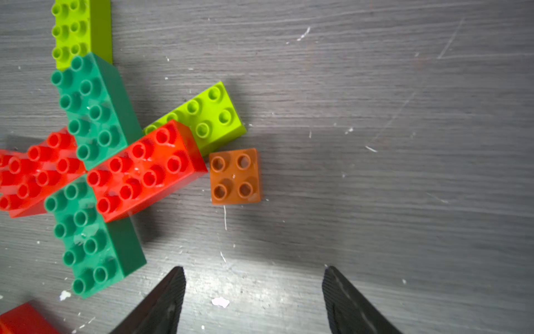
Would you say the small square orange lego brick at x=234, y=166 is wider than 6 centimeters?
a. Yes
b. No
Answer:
b. No
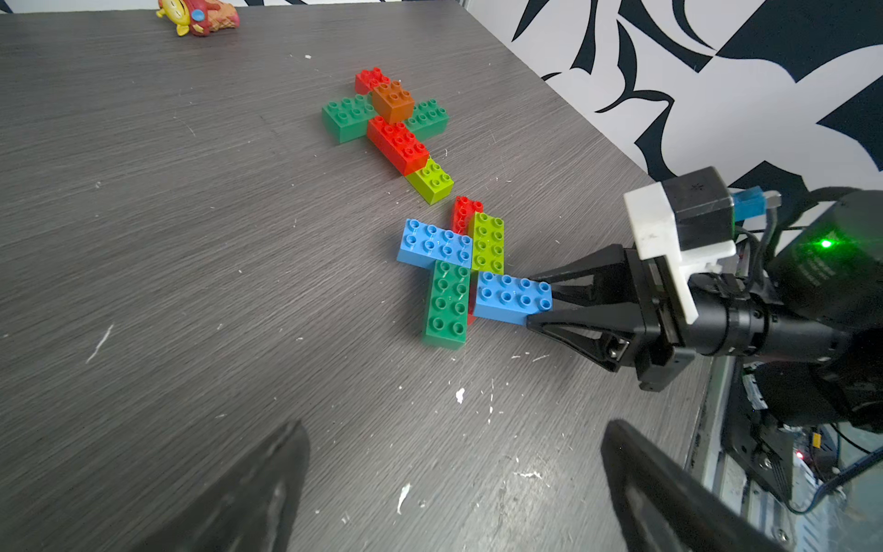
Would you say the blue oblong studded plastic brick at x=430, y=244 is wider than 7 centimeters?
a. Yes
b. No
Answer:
b. No
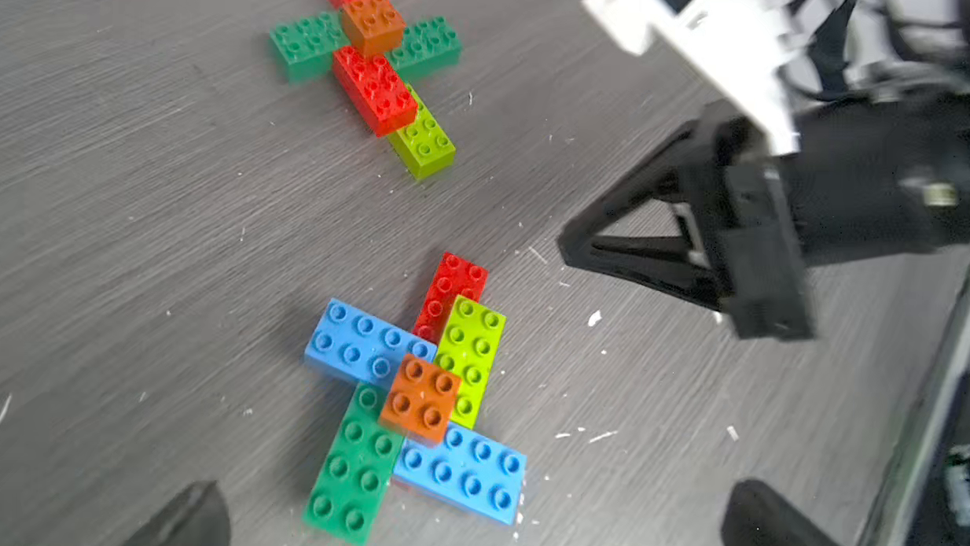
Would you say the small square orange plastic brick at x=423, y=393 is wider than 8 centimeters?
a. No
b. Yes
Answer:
a. No
